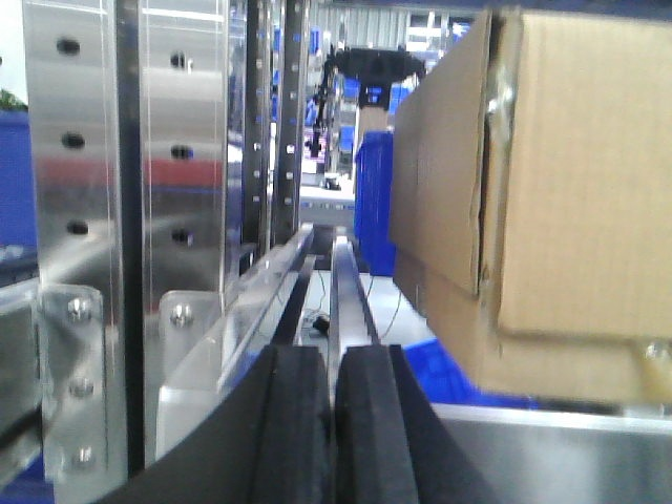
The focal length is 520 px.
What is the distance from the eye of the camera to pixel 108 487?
336 millimetres

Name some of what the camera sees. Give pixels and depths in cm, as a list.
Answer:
- carton (546, 201): 24.4 cm

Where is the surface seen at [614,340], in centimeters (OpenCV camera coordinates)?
(14.5, 5.5, 26.1)

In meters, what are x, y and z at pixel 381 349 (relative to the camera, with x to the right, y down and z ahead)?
(0.011, 0.023, 0.101)

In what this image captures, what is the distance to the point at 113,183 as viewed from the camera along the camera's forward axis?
0.949ft

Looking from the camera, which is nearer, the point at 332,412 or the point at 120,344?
the point at 332,412

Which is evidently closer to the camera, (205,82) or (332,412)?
(332,412)

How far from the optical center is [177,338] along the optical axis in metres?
0.317

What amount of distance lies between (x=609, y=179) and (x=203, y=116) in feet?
0.681

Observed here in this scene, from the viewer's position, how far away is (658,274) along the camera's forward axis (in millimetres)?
253

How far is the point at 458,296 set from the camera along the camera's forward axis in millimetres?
300

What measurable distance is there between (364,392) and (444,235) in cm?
25.0

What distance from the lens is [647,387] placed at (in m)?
0.263

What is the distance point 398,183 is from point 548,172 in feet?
1.047

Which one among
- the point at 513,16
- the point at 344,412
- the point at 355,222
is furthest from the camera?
the point at 355,222

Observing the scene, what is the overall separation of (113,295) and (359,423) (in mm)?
259

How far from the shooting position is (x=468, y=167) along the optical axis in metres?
0.281

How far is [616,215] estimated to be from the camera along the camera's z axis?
9.71 inches
